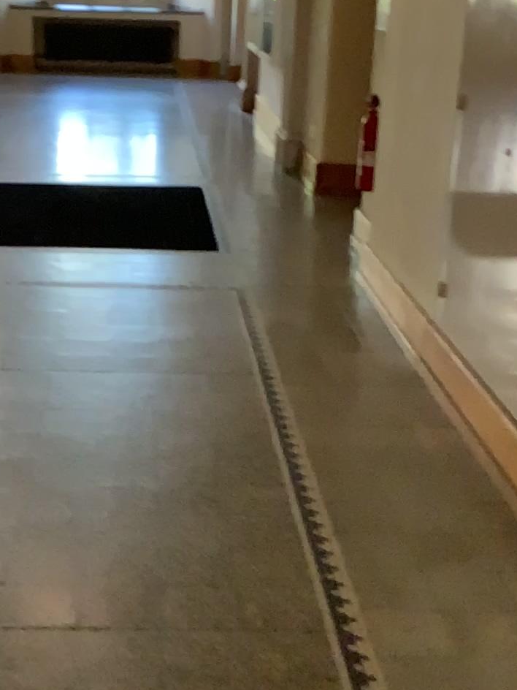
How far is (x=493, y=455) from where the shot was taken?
12.1 feet

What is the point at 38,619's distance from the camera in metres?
2.80

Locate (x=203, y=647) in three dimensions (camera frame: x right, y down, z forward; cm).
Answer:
(-13, 70, 273)

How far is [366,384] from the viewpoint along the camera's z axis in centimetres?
451

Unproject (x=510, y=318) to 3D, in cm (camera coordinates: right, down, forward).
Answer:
(76, -8, 358)

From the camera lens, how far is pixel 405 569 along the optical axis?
313 centimetres

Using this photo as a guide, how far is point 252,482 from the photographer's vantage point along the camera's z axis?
362cm

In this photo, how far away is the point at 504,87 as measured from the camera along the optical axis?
3677 mm

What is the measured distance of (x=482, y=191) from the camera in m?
3.85

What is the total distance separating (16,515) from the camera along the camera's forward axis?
3307 mm

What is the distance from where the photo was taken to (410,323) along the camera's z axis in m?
4.77
